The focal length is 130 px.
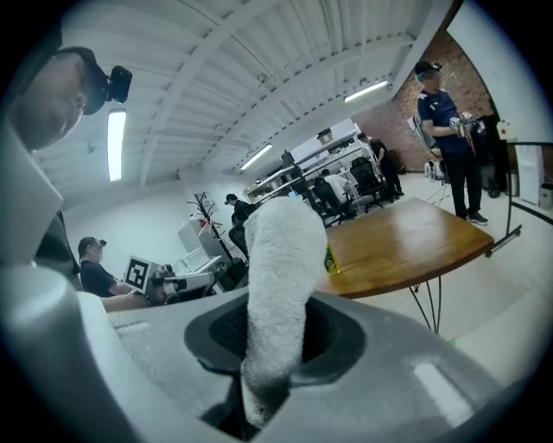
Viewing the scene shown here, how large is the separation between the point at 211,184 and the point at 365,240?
384.2 centimetres

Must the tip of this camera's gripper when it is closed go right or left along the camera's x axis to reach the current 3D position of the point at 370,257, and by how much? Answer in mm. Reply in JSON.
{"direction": "right", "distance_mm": 343}

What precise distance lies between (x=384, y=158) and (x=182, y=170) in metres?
4.761

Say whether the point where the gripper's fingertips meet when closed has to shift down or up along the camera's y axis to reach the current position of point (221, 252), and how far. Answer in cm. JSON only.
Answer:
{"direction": "down", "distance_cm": 51.5}

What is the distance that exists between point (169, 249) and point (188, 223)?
0.701 metres

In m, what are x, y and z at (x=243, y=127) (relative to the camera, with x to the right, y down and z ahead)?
(-0.711, -1.946, 2.280)

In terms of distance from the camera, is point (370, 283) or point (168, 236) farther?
point (168, 236)

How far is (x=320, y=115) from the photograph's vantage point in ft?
10.166

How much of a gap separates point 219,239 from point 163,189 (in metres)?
2.061

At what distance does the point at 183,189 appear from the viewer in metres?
2.768

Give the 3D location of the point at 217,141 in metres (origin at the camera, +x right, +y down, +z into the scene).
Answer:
(-1.375, -1.843, 2.526)

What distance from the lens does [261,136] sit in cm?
325.3

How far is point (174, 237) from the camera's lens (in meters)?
2.250

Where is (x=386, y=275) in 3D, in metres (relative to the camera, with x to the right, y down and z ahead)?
(0.314, 0.152, 0.297)

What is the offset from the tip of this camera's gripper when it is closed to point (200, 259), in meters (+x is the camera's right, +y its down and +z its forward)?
(-1.092, 0.466, 1.563)

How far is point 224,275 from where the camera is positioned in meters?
2.058

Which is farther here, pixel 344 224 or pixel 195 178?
pixel 195 178

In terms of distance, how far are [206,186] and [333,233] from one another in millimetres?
3519

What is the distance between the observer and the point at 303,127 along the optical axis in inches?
134.94

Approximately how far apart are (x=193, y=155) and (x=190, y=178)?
631 millimetres

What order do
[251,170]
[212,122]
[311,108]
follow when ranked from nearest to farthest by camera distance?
[212,122], [311,108], [251,170]

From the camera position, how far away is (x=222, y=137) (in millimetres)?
2507

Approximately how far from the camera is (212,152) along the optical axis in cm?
277.9

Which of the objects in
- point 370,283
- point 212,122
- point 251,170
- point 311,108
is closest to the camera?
point 370,283

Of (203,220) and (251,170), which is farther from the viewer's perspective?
(251,170)

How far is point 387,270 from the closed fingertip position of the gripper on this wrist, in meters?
0.404

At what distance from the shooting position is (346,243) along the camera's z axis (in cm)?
58.3
